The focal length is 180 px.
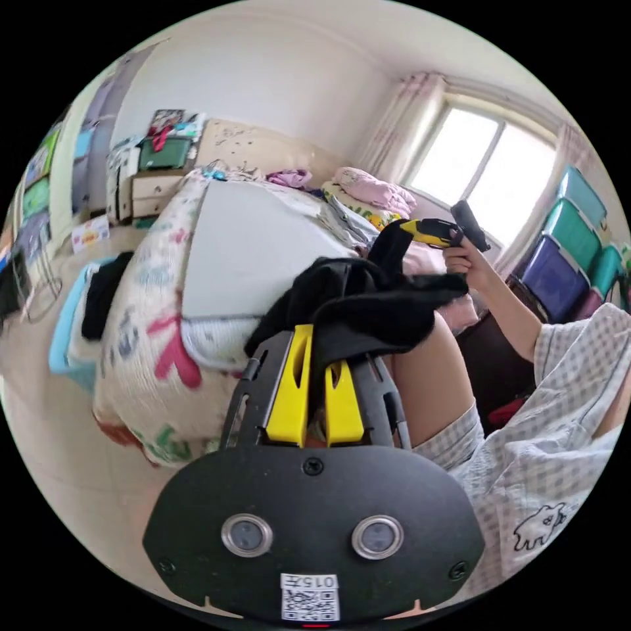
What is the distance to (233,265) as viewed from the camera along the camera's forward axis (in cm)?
31.5

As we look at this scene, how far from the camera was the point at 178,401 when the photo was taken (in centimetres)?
15.7

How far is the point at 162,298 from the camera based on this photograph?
8.41 inches

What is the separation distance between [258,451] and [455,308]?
0.657m

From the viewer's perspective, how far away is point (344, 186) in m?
1.508

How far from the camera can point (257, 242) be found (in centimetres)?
41.8

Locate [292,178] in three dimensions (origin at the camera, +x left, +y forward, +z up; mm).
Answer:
(276, 1651, 1560)

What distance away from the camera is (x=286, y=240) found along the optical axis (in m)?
0.489

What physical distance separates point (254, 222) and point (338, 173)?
1.608m

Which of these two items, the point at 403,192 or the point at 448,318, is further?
the point at 403,192

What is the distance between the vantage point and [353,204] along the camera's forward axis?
141.1 centimetres

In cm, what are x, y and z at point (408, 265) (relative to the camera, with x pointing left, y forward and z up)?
(-28.6, 52.8, 17.7)

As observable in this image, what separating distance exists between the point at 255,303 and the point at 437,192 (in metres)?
2.300

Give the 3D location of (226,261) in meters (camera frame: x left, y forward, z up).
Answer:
(0.175, 0.317, 0.115)

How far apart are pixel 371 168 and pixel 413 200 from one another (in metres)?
0.854

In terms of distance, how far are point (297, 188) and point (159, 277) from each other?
2.036m

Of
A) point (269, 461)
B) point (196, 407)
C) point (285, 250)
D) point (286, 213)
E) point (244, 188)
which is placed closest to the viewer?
point (269, 461)

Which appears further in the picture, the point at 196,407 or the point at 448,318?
the point at 448,318

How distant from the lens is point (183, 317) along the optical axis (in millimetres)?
207

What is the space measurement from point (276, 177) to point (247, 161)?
14.61 inches

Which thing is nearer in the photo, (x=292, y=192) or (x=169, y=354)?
(x=169, y=354)

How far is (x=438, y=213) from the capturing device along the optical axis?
1401 mm

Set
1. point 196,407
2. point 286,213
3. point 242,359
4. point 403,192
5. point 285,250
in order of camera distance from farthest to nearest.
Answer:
point 403,192 → point 286,213 → point 285,250 → point 242,359 → point 196,407
